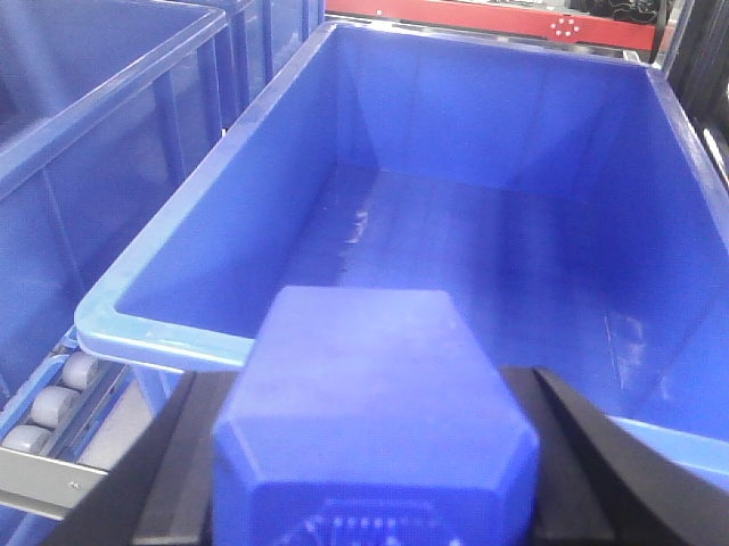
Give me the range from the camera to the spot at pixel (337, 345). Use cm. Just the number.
9.3
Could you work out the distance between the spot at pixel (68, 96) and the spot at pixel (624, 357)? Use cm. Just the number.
72.3
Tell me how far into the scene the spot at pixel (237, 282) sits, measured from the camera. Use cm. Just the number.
42.7
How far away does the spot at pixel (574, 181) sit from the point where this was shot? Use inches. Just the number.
24.8
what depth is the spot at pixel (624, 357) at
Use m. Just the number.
0.463
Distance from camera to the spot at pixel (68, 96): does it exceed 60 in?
No.
